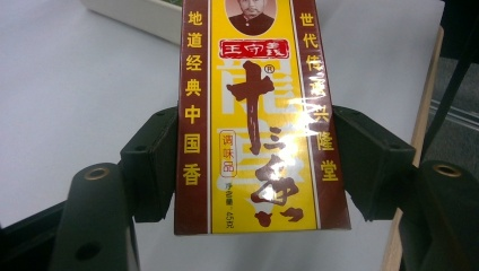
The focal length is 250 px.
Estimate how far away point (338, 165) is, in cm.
8.7
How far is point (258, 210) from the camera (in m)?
0.079
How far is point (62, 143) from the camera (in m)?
0.187
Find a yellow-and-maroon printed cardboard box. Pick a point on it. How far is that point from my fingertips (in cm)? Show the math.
Where the fingertips would meet: pixel (261, 149), depth ≈ 11.2 cm
Yellow-and-maroon printed cardboard box: pixel (260, 177), depth ≈ 8.3 cm
Ahead = object depth - fingertip depth = 8.3 - 11.2 = -2.9 cm
Right of the fingertips ≈ -0.3 cm
Down from the fingertips ≈ 0.8 cm
Distance = sqrt(ahead^2 + right^2 + down^2) = sqrt((-2.9)^2 + (-0.3)^2 + 0.8^2) = 3.0 cm
